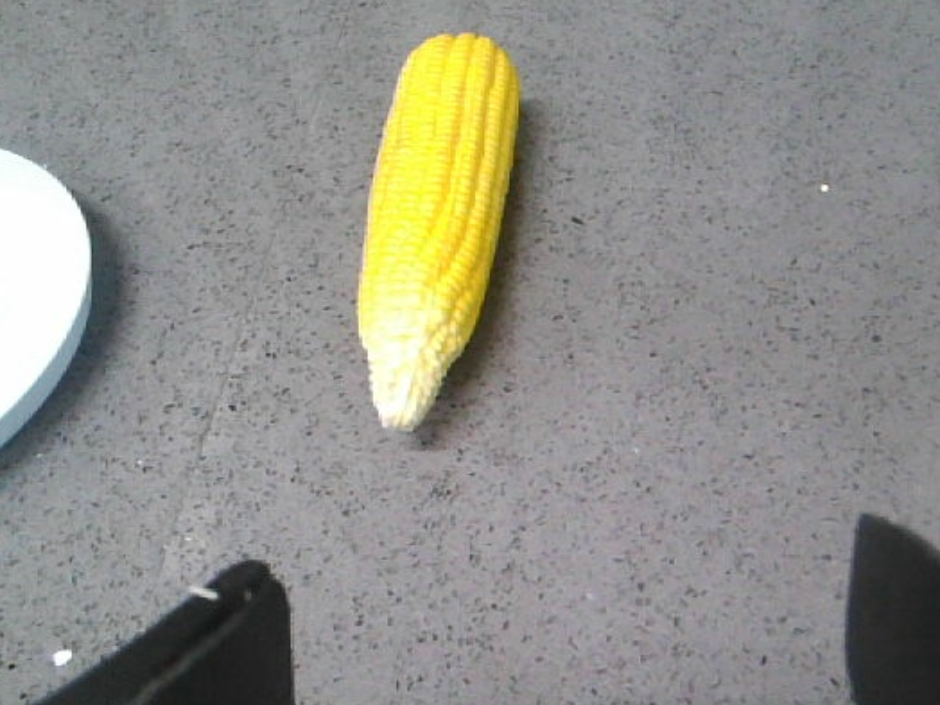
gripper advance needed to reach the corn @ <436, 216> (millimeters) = 207
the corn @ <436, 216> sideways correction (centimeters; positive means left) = 5
